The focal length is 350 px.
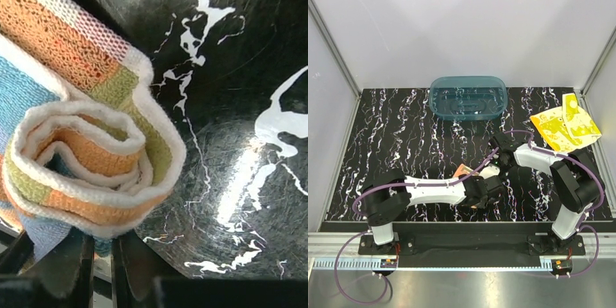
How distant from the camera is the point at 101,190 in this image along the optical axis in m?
0.099

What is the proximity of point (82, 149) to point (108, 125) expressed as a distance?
1.1 cm

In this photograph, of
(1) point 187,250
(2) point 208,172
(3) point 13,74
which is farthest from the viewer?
(1) point 187,250

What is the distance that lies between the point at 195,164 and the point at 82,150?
0.049 meters

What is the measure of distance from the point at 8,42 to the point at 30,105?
0.022 m

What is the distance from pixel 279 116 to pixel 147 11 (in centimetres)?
4.9

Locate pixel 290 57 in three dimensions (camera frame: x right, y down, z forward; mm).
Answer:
(35, -25, 96)

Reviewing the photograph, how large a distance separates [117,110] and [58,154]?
2.3 centimetres

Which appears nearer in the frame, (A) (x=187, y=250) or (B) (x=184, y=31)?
(B) (x=184, y=31)

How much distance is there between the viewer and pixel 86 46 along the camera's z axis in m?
0.105

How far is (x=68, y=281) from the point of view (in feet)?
0.236

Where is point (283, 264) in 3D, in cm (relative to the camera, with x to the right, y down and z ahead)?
(5.6, 4.8, 15.8)

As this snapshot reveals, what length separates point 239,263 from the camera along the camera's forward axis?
17.1 centimetres

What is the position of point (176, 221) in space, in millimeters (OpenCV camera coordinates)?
(10, 32, 168)

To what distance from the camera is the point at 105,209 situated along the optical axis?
97 millimetres

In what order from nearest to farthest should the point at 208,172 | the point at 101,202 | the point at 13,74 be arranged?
1. the point at 101,202
2. the point at 13,74
3. the point at 208,172

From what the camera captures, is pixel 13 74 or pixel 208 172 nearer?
pixel 13 74

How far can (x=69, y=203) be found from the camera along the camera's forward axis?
0.316 feet

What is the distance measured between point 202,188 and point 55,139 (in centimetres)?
6.5

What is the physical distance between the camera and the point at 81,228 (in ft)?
0.335

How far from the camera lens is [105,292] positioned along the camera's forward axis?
28.2 centimetres

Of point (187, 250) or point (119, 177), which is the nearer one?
point (119, 177)

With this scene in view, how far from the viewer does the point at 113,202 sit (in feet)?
0.317
